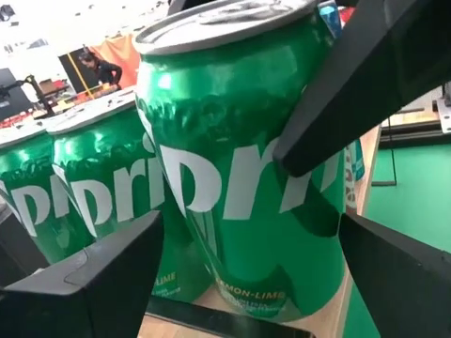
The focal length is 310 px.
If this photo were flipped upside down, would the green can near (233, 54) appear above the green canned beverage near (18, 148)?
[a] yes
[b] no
b
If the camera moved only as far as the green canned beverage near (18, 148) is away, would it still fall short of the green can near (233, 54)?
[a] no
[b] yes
a
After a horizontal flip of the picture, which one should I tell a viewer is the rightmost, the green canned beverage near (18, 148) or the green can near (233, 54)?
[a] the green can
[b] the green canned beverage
b
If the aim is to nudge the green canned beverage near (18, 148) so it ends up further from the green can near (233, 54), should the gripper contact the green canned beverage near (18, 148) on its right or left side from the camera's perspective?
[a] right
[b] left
a
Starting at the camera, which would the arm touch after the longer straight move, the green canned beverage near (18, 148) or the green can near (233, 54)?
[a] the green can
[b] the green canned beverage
b
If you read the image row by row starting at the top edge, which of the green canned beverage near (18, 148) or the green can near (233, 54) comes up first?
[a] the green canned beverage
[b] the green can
b
